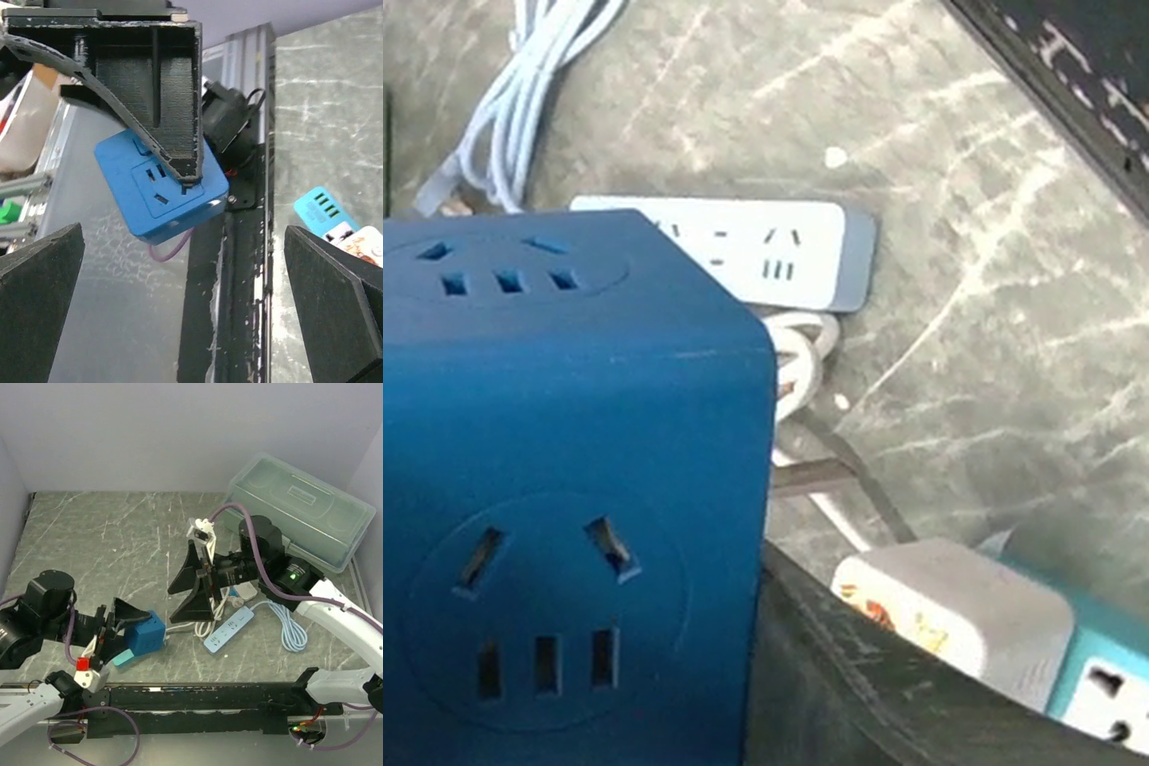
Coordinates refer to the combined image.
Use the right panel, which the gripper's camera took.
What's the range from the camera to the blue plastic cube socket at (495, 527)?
10.1cm
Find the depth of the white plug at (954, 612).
33.1cm
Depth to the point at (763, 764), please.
11.5cm
